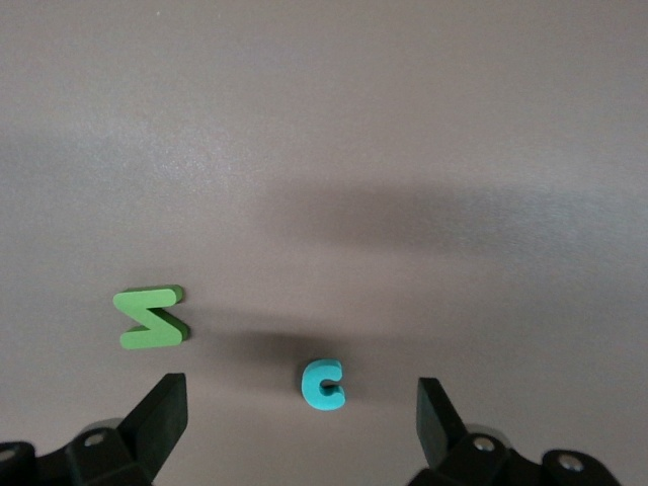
> From this vantage point, how far off is the spot at pixel (475, 361) (m)? Round it.
Around 0.21 metres.
> Along the viewing direction, how far away is the spot at pixel (486, 64) (m)? Round it.
About 0.19 metres from the camera.
> Looking at this photo, what's the depth of the spot at pixel (147, 175) (m)? Round it.
About 0.19 metres from the camera.
